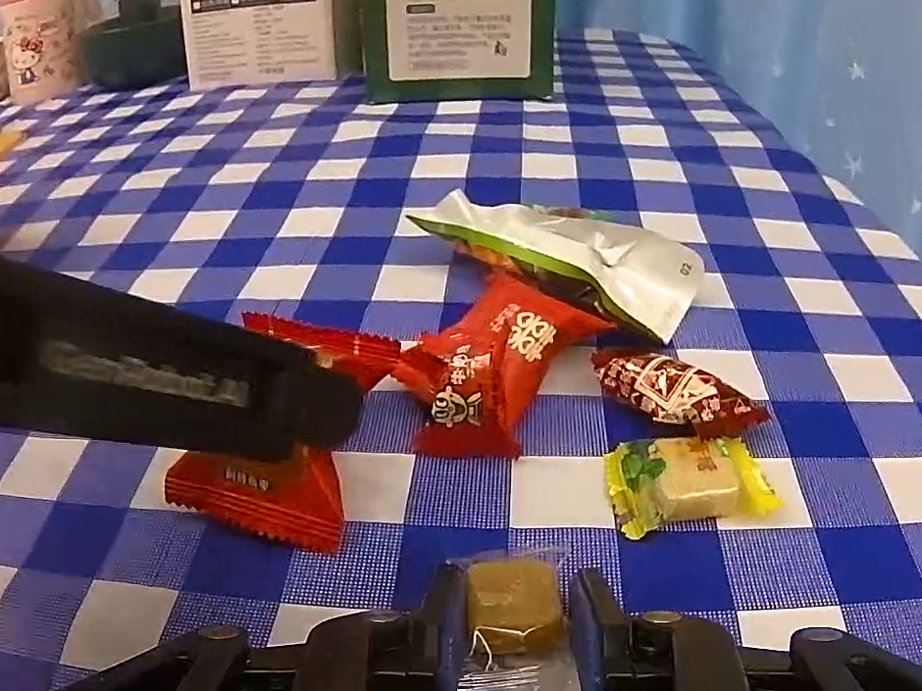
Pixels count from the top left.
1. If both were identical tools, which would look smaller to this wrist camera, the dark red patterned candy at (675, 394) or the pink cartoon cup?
the pink cartoon cup
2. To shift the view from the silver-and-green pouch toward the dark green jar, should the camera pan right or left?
left
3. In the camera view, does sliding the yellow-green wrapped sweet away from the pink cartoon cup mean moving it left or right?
right
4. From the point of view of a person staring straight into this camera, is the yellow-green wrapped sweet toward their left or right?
left
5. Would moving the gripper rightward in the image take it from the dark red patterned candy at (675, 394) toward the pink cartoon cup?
no
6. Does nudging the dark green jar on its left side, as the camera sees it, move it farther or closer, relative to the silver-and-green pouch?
closer
